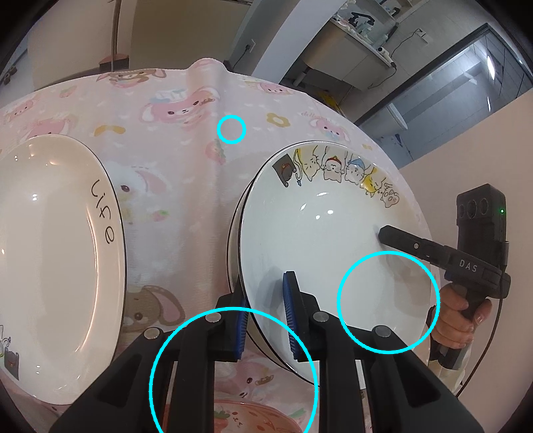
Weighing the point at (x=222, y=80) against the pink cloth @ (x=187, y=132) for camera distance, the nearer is the pink cloth @ (x=187, y=132).
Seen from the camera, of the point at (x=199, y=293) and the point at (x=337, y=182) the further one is the point at (x=337, y=182).
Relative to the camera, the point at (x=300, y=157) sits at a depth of 15.6 cm.
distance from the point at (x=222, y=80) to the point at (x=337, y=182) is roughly 18.6 cm
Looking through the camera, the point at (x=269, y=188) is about 14.0 cm away.
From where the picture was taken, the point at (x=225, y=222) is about 15.6 cm away.
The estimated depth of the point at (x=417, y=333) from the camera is 13.8 cm.
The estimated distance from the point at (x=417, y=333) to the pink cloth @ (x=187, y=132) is 29.7 cm.
